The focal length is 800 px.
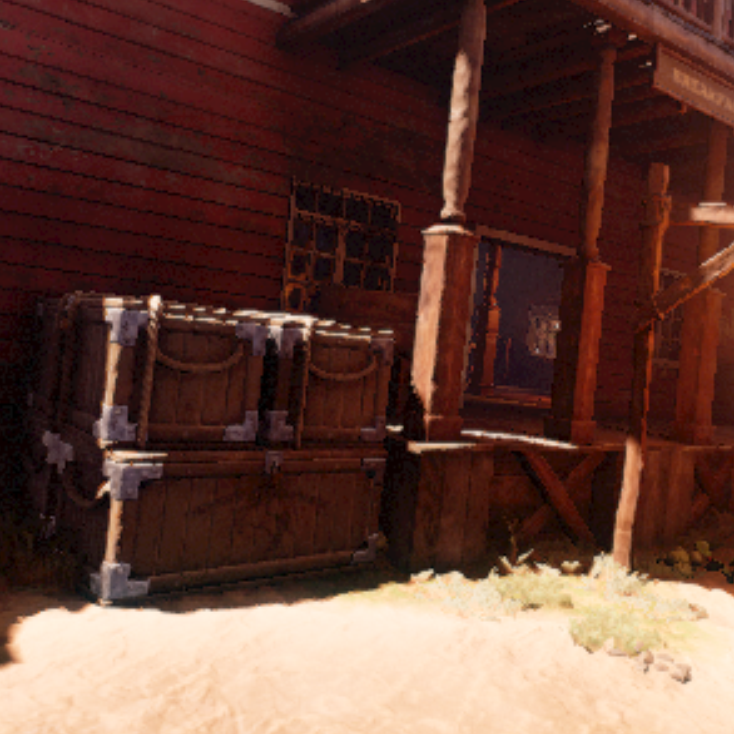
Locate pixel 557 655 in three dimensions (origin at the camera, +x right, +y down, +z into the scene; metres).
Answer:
(1.12, 1.65, 4.61)

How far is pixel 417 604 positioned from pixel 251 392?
5.83 ft

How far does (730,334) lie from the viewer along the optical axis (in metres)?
13.3

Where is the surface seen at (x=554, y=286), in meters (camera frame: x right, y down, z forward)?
(5.36, -2.29, 22.03)

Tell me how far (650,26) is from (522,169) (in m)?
3.77

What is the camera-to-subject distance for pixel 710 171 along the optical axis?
27.1 ft

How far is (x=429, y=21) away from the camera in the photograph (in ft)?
24.0

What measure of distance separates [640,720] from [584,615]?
1.16 metres

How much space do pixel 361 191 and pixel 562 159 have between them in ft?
11.1

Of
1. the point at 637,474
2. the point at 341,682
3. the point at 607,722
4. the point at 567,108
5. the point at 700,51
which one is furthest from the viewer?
the point at 567,108

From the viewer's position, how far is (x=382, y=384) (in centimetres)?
613

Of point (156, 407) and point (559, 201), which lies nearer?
point (156, 407)

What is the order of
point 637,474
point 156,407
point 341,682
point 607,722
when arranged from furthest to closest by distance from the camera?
point 637,474 > point 156,407 > point 341,682 > point 607,722

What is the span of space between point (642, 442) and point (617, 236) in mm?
5963

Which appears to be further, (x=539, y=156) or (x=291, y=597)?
(x=539, y=156)

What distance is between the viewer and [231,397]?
5.44m

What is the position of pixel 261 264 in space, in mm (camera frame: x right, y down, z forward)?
(-1032, -1072, 8350)

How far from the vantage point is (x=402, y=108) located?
914cm

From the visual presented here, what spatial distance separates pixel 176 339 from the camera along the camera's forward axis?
5.21m

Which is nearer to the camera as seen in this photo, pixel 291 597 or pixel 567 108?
pixel 291 597

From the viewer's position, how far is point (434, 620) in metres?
5.08

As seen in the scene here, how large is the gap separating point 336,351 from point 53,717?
3013mm

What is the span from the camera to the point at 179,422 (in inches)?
207
